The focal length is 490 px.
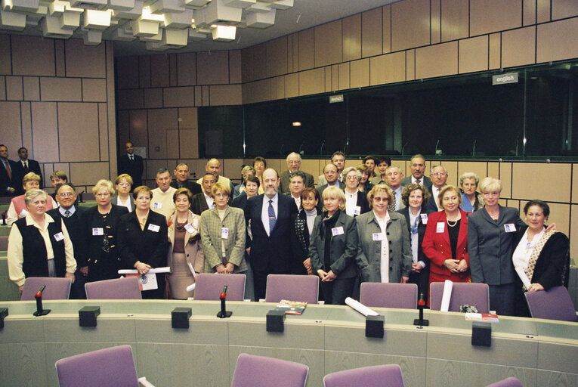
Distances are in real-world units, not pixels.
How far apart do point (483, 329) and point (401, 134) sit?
5.69 m

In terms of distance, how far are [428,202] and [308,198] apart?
1163mm

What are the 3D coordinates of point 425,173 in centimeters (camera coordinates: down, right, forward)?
(-31, 210, 758)

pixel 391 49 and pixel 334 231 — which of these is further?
pixel 391 49

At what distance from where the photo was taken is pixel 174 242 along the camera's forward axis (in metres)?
4.59

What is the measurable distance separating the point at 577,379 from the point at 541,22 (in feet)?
15.6

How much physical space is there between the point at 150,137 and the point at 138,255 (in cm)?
841

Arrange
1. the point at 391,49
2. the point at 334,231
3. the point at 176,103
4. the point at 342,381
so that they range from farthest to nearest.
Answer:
the point at 176,103 > the point at 391,49 > the point at 334,231 > the point at 342,381

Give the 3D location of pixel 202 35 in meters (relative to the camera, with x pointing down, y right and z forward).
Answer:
(-2.91, -1.60, 9.10)

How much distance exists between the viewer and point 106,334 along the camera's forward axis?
3.13 m

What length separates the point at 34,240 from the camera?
421 centimetres

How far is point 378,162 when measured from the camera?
23.7 ft

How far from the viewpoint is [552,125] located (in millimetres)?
5914

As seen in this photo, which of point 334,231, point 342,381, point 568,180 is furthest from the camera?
point 568,180

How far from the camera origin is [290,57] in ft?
33.6

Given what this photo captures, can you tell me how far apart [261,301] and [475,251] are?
173cm

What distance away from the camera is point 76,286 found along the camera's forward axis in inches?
178

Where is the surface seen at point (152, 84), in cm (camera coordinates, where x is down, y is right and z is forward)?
(-271, -339, 1222)

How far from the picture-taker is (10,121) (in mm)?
9812

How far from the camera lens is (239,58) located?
38.7 feet

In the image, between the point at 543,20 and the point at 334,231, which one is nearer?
the point at 334,231

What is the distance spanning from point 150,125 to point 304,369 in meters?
10.8

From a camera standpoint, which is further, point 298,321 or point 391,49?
point 391,49
